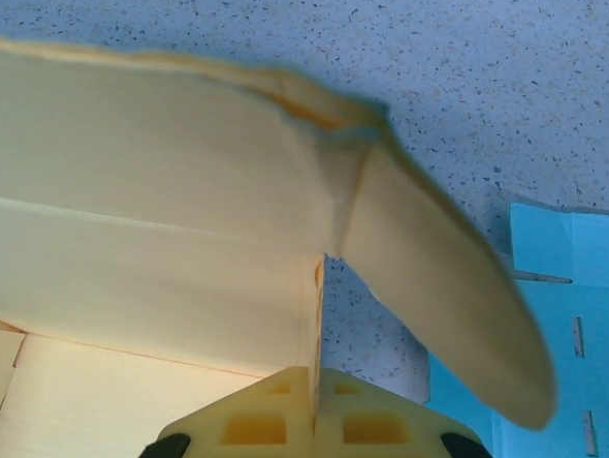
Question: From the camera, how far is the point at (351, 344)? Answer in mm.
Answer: 200 mm

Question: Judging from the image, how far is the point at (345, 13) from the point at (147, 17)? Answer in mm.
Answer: 129 mm

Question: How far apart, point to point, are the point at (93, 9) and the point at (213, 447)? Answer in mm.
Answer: 299 mm

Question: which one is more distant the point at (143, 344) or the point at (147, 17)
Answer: The point at (147, 17)

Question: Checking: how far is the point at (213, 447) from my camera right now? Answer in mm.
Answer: 60 mm

